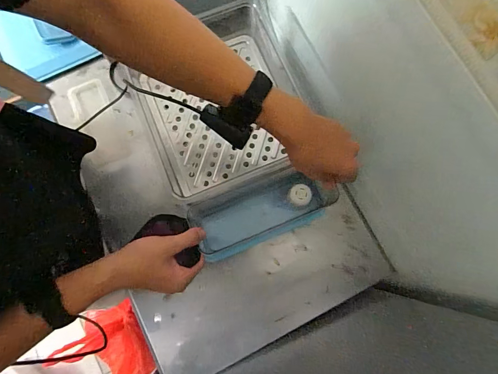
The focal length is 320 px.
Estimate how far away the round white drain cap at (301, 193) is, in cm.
56.6
